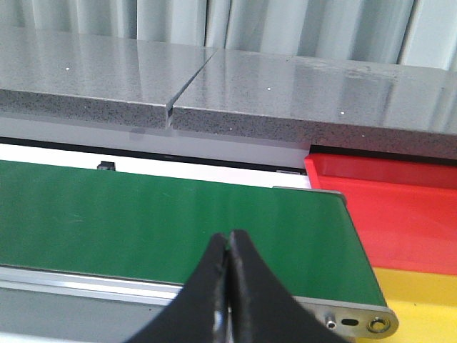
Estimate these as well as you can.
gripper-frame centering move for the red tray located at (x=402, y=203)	right by 9.6 inches, then down by 6.0 inches
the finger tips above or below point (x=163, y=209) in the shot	below
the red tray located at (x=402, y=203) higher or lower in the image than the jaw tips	higher
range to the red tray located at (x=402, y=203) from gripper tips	17.5 inches
